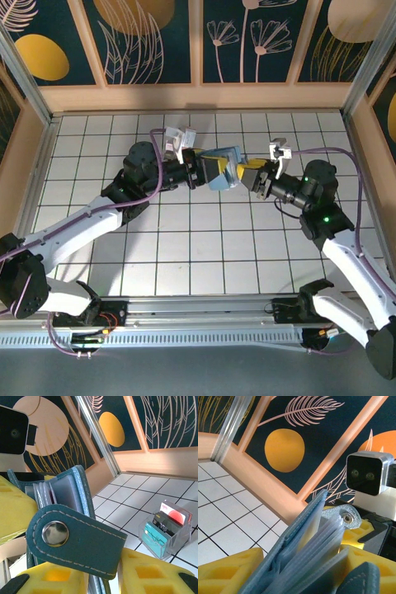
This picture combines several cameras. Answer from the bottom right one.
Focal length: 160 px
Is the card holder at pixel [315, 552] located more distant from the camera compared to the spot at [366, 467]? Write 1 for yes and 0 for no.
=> 0
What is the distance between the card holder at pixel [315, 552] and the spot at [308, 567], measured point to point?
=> 10 millimeters
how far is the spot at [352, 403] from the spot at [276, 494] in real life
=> 457 millimeters
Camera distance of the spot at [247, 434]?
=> 709 millimeters
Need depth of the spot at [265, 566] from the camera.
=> 65 millimeters
